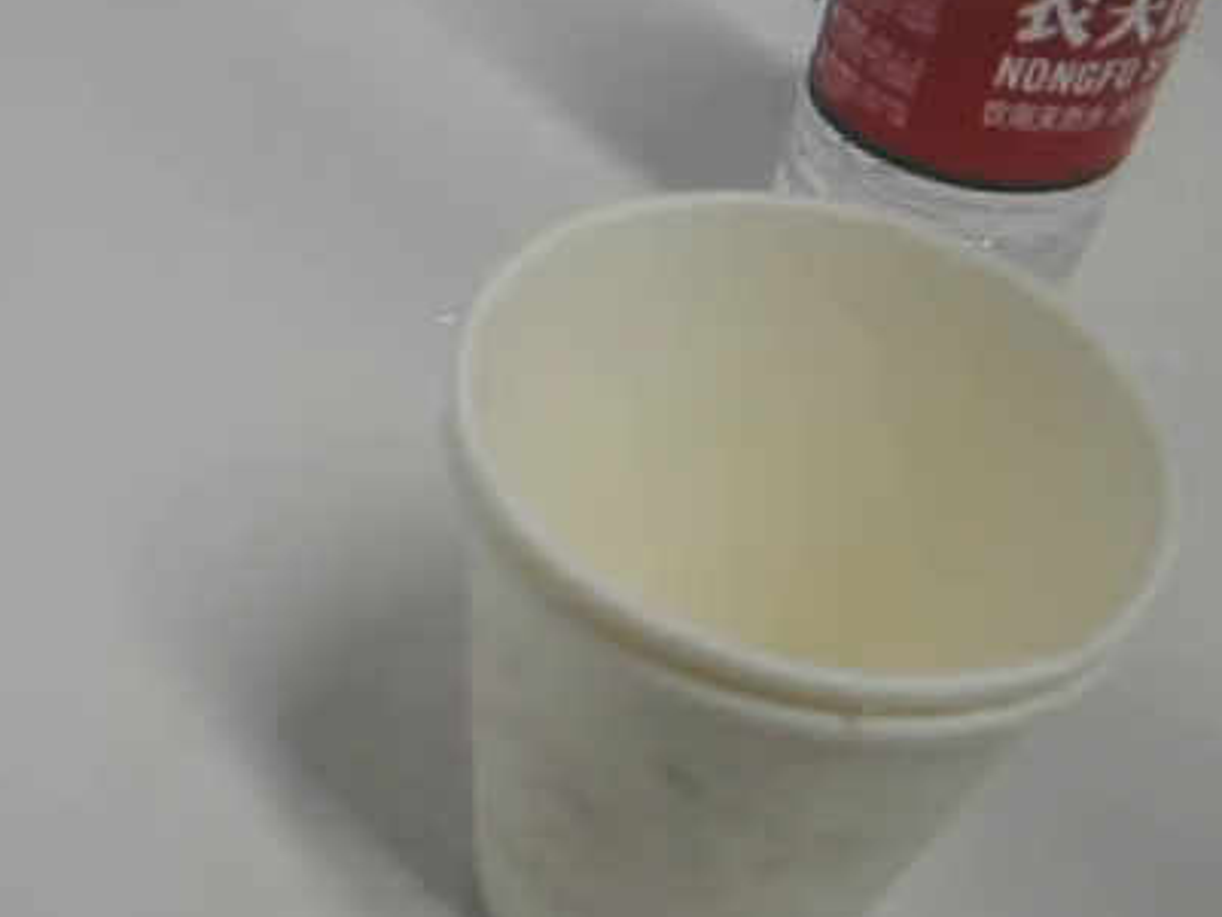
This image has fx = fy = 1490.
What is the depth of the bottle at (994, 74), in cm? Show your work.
Physical size ≈ 6.1 cm
Endpoints: (826, 17), (1141, 124)
Apparent size = √((1141 − 826)² + (124 − 17)²) = 333 px
Distance from the camera = focal length × physical size / apparent size = 1490 × 6.1 / 333 = 27.3 cm
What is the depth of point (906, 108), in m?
0.276
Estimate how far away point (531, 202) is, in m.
0.326
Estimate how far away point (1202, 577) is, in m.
0.261
